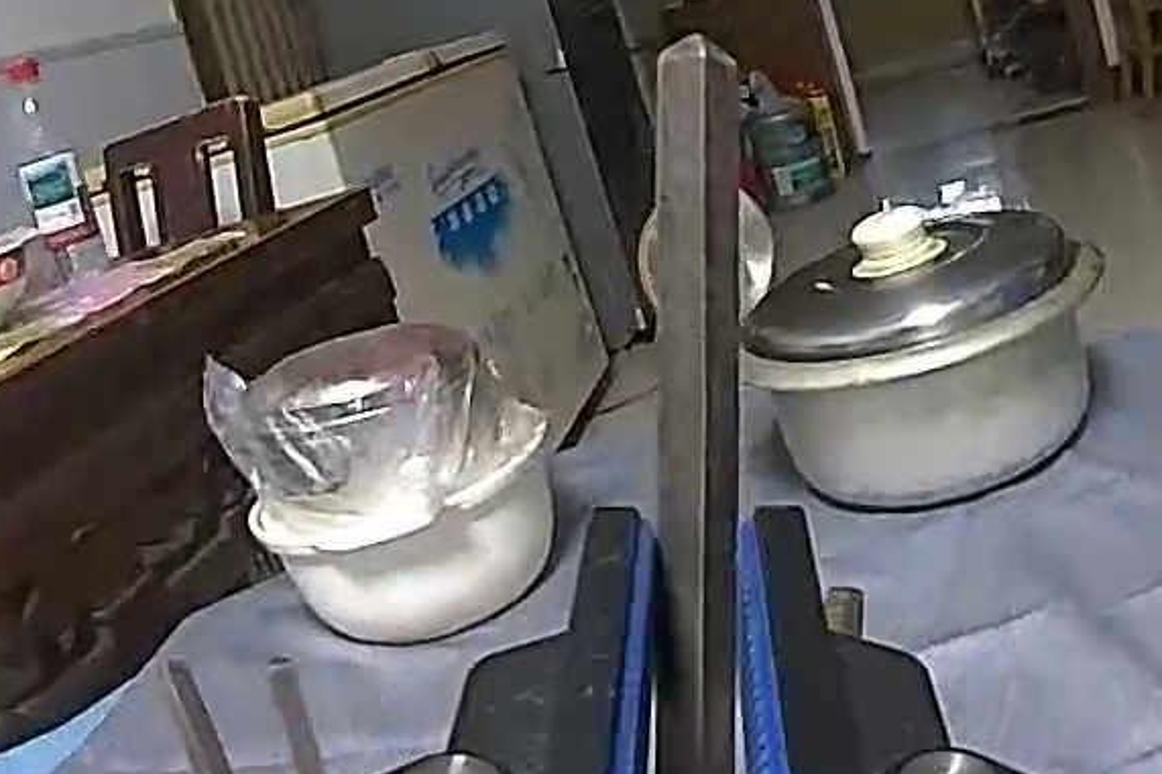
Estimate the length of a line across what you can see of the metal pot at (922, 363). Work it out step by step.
Real size ≈ 16.0 cm
Edge pixels: (915, 505), (925, 212)
Apparent size = √((925 − 915)² + (505 − 212)²) = 293 px
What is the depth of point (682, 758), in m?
0.12
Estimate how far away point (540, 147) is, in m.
2.91
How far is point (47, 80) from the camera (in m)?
2.17
